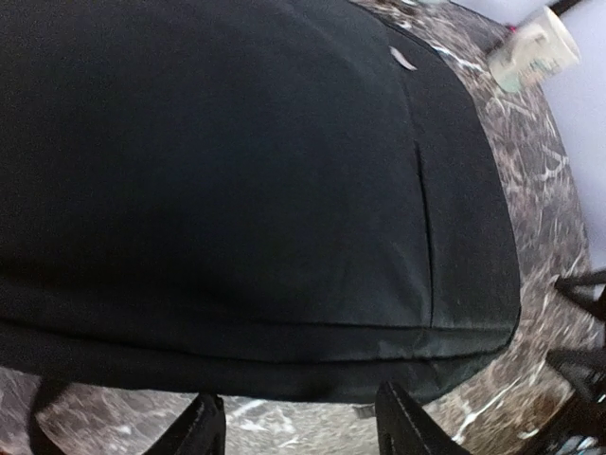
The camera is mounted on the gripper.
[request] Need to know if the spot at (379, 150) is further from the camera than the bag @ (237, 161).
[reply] yes
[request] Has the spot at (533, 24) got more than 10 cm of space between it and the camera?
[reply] yes
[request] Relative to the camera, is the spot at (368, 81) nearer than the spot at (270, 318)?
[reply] no
